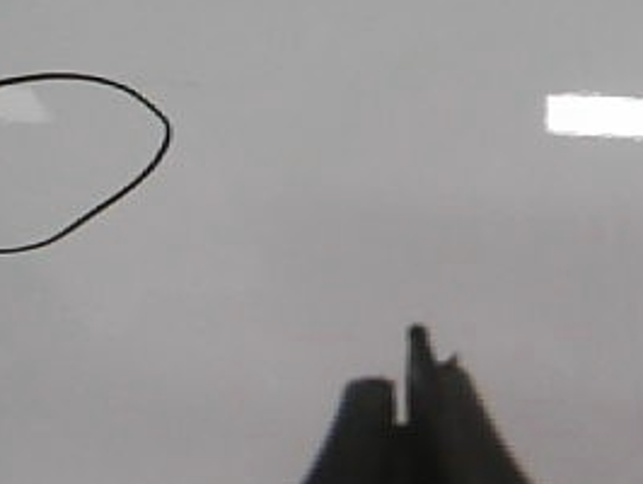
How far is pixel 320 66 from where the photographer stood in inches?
15.10

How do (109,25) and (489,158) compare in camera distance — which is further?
(109,25)

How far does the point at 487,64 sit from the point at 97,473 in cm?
18.6

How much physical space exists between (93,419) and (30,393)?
0.079 ft

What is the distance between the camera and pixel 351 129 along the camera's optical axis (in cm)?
38.2

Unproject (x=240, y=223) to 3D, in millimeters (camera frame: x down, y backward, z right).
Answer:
(-6, -393, -26)

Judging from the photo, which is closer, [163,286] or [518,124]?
[518,124]

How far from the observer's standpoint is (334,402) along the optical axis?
1.271ft

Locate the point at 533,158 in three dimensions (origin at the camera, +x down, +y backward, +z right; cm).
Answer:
(-2.6, -36.8, 6.6)

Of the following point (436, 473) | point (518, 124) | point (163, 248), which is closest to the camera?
point (436, 473)

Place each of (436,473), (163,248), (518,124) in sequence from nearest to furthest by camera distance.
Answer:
1. (436,473)
2. (518,124)
3. (163,248)

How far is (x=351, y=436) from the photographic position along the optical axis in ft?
0.33

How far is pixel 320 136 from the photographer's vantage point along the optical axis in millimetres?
385

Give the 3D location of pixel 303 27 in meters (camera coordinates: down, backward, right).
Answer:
(-0.070, -0.384, -0.006)

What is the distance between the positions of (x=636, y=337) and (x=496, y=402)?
0.157ft

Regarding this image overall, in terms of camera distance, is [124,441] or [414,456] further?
[124,441]

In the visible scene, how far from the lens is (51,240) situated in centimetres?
41.0

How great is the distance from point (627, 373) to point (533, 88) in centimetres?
9.2

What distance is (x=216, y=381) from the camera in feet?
1.30

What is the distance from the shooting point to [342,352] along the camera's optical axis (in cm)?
38.6

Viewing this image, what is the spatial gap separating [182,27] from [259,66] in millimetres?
30

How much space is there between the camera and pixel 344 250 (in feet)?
1.26

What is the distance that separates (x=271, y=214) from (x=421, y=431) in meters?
0.29
